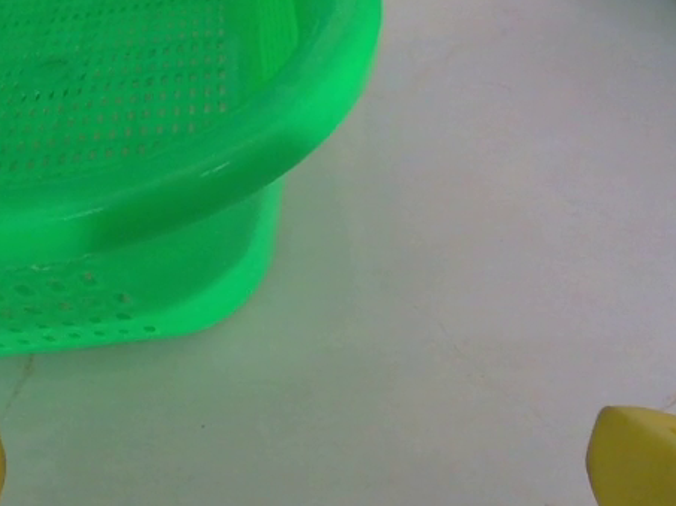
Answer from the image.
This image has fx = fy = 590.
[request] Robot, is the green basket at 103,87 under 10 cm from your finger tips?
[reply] no
